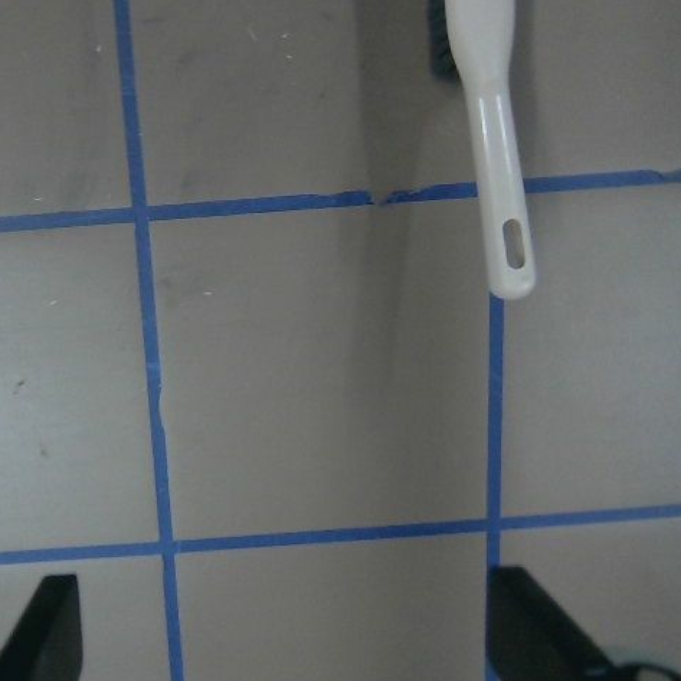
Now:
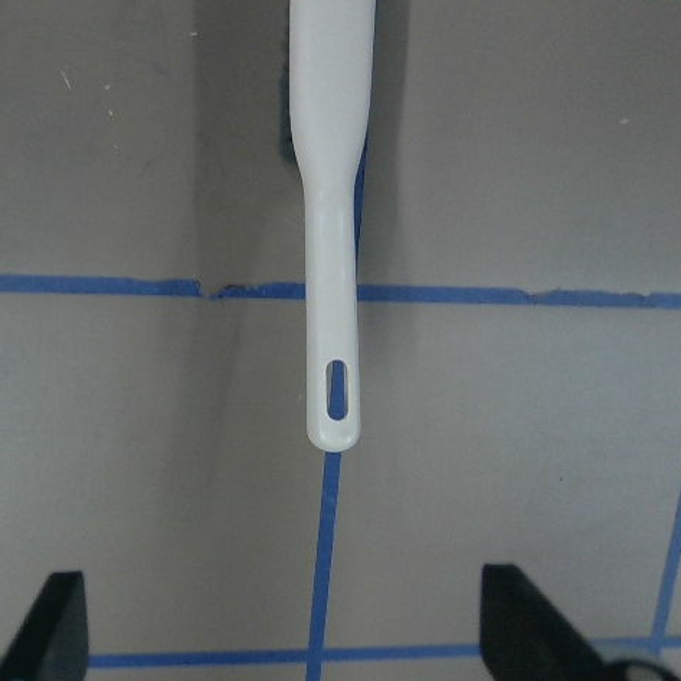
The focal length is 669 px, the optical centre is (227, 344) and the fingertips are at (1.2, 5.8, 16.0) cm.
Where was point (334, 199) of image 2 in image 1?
[493, 86]
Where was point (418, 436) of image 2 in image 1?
[571, 309]
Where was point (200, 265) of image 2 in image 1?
[370, 177]
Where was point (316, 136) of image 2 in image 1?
[471, 34]
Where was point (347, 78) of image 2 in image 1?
out of view
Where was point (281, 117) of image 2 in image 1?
[430, 40]
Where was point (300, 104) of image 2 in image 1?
[455, 11]
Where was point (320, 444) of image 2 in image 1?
[502, 292]
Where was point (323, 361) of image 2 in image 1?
[500, 221]
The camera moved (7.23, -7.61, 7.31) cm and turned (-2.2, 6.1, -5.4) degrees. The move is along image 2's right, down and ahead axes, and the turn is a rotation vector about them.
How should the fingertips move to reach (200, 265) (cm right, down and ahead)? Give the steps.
Same point in image 1: (370, 177)
Lens distortion: small
Corrected for the turn = (370, 177) rotated by (2.2, -6.1, 5.4) degrees = (314, 164)
Disparity in x = 314 − 200 = 114 px
Pixels from centre = 314 − 227 = 87 px
Depth = (focal length × move right − pixels from centre × move ahead) ÷ disparity = (669 × 7.23 − 87 × 7.31) ÷ 114 = (4836.87 − 635.97) ÷ 114 = 4200.9 ÷ 114 = 36.8 cm
Right of the camera = (x − centre x) × depth ÷ focal length = (200 − 227) × 36.8 ÷ 669 = -1.5 cm
Down from the camera = (y − centre y) × depth ÷ focal length = (265 − 344) × 36.8 ÷ 669 = -4.3 cm
Offset = (right, down, depth) − fingertips = (-1.5, -4.3, 36.8) − (1.2, 5.8, 16.0) = (-2.7, -10.1, 20.8) cm
Between the fingers? no
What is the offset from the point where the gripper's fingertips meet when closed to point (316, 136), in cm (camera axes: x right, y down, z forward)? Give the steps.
Same point in image 1: (471, 34)
Lens distortion: small
Corrected for the turn = (471, 34) rotated by (2.2, -6.1, 5.4) degrees = (425, 35)
Disparity in x = 425 − 316 = 109 px
Pixels from centre = 425 − 227 = 198 px
Depth = (focal length × move right − pixels from centre × move ahead) ÷ disparity = (669 × 7.23 − 198 × 7.31) ÷ 109 = (4836.87 − 1447.38) ÷ 109 = 3389.49 ÷ 109 = 31.1 cm
Right of the camera = (x − centre x) × depth ÷ focal length = (316 − 227) × 31.1 ÷ 669 = 4.1 cm
Down from the camera = (y − centre y) × depth ÷ focal length = (136 − 344) × 31.1 ÷ 669 = -9.7 cm
Offset = (right, down, depth) − fingertips = (4.1, -9.7, 31.1) − (1.2, 5.8, 16.0) = (2.9, -15.5, 15.1) cm
Between the fingers? no
